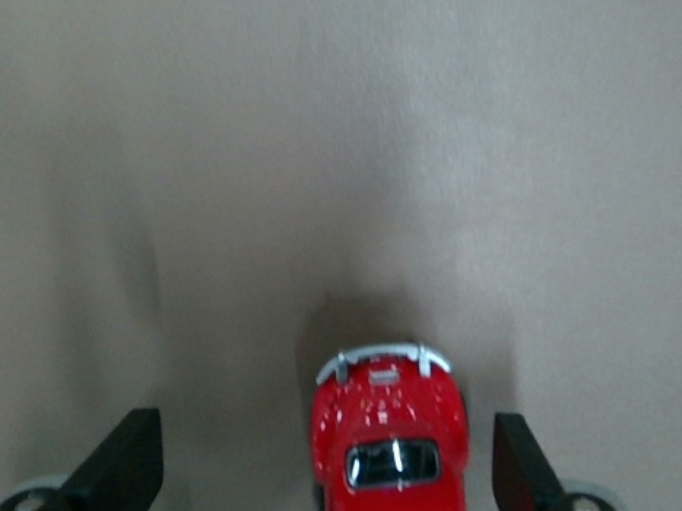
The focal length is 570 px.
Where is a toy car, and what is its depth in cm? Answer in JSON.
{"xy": [390, 462], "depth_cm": 13.8}
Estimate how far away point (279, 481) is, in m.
0.175
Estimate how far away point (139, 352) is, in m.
0.169
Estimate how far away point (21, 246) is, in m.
0.164
